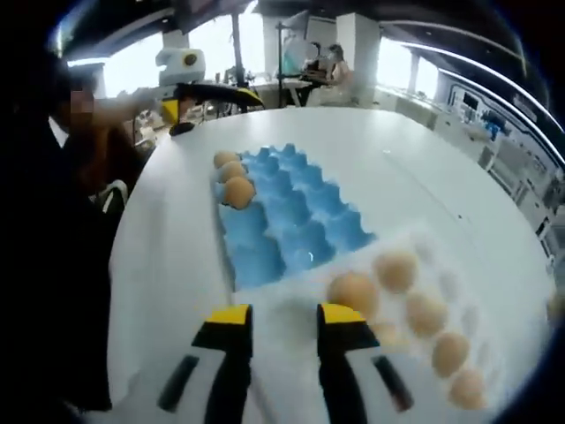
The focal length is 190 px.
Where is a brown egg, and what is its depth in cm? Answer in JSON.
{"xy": [238, 194], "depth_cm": 19.7}
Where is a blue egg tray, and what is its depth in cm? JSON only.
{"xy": [297, 224], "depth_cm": 19.4}
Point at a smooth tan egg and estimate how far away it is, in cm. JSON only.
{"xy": [395, 268], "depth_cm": 13.2}
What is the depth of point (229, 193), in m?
0.20
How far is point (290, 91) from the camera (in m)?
1.85
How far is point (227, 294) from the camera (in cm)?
16.5
